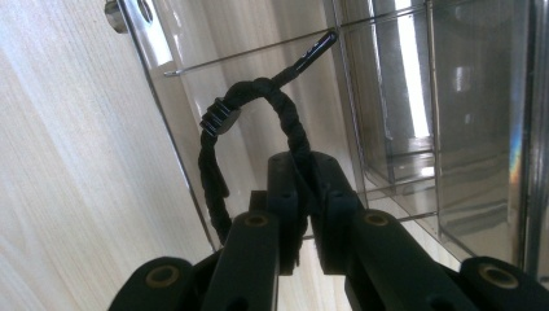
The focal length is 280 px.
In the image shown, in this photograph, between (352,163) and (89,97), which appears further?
(352,163)

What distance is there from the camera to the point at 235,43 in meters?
0.144

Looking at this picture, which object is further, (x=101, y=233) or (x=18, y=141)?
(x=101, y=233)

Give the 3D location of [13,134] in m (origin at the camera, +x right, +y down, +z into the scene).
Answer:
(-0.138, -0.011, 0.148)

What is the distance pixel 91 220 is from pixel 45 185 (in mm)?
31

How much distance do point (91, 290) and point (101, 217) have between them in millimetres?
60

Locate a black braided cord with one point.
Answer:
[214, 161]

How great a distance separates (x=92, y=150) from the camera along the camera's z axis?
15.6cm

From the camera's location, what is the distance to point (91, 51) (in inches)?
5.47

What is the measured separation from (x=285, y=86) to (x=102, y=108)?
3.86 inches

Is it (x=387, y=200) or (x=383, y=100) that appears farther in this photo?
(x=387, y=200)

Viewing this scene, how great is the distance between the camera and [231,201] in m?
0.176

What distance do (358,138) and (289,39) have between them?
0.228ft

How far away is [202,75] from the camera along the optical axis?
148 mm

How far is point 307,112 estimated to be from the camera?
0.529ft

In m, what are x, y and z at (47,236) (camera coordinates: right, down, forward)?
(-0.139, 0.050, 0.171)

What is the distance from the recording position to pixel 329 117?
0.163 meters

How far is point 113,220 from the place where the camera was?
17.2cm
